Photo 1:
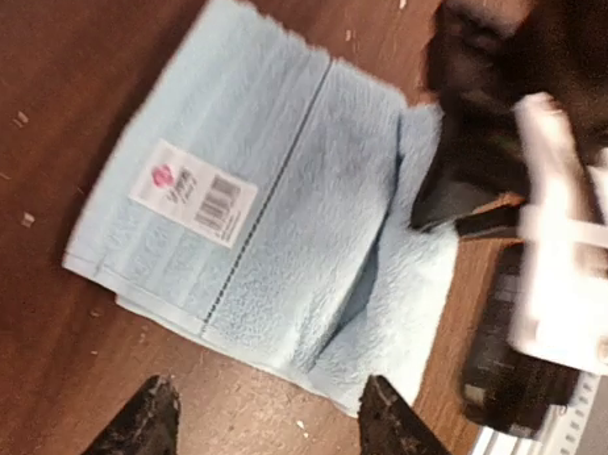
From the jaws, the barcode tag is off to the left as seen in the photo.
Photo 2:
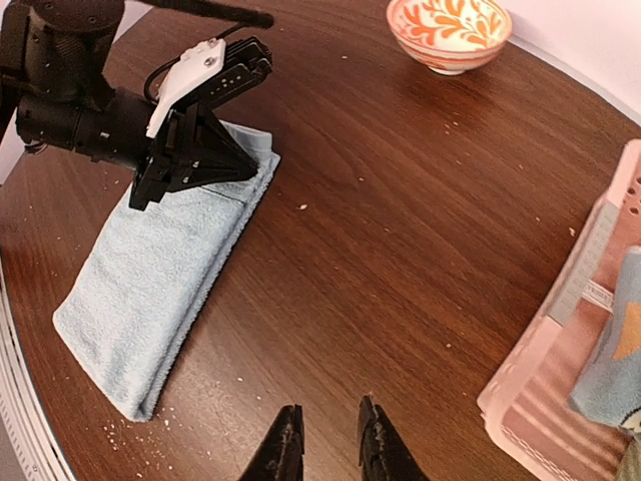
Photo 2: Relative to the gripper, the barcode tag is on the right.
